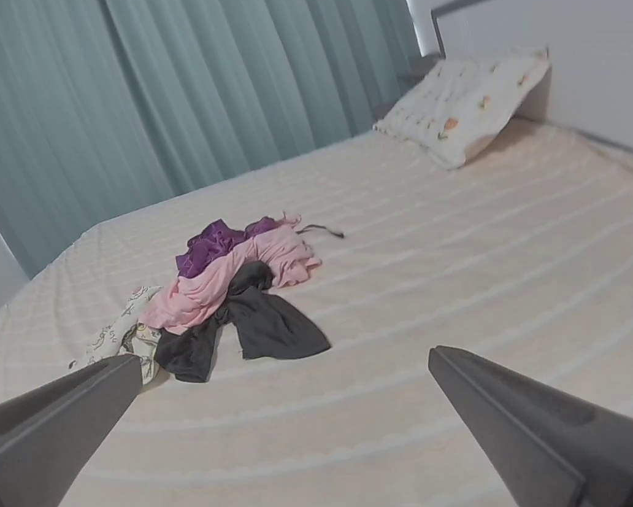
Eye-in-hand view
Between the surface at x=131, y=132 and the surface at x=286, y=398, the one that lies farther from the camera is the surface at x=131, y=132.
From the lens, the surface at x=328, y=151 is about one hundred thirty-one centimetres away.
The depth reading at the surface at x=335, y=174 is one hundred five centimetres.
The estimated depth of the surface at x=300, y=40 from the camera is one hundred forty-two centimetres.
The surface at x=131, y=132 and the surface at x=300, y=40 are one hundred eleven centimetres apart.
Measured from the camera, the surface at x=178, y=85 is one hundred forty-seven centimetres away.
